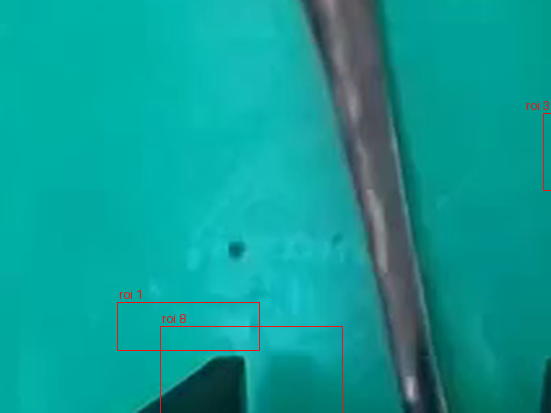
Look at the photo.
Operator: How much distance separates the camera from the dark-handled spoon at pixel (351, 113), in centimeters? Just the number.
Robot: 11.0
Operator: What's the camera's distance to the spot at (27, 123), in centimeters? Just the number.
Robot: 12.7
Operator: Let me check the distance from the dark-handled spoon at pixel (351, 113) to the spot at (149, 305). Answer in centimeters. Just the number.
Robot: 3.8
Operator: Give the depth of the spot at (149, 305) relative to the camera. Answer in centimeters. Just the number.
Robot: 11.6
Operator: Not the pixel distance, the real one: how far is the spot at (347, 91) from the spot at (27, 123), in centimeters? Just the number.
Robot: 4.8
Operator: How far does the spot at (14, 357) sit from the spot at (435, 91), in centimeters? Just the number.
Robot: 6.9
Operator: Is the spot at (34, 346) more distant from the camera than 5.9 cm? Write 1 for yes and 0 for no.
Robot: 1
